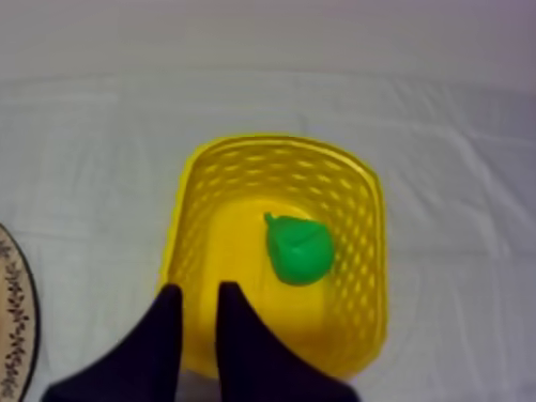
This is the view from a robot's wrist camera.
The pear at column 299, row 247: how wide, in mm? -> 63 mm.
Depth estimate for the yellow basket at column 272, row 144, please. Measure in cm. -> 37.1 cm.
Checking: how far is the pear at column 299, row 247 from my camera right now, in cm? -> 37.3 cm.
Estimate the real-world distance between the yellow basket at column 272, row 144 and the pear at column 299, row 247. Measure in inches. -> 3.8 in.
